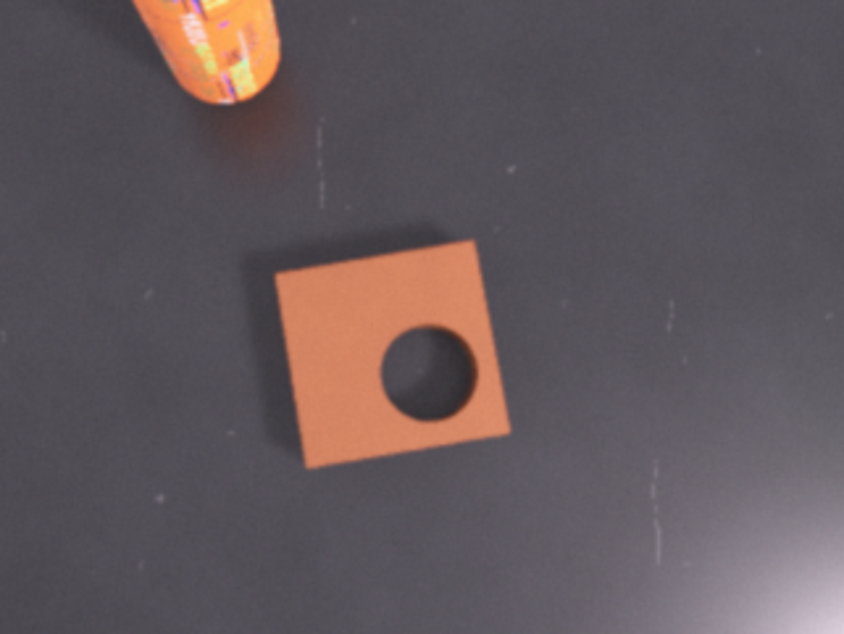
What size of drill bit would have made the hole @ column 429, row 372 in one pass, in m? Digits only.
0.044
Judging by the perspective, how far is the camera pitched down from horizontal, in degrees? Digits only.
84
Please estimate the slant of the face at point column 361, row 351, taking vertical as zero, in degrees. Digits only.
90
